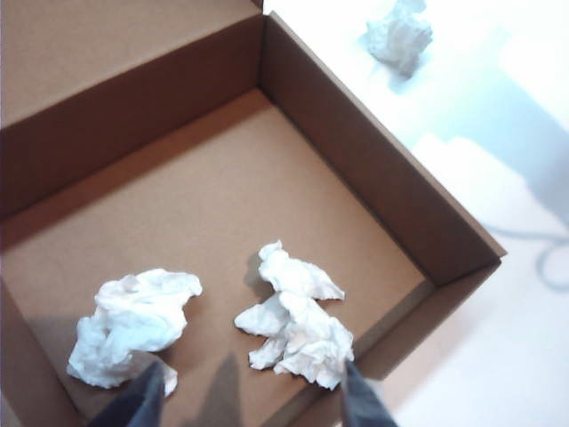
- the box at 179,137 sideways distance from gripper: Left 6.5 cm.
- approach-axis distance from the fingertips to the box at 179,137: 18.5 cm.
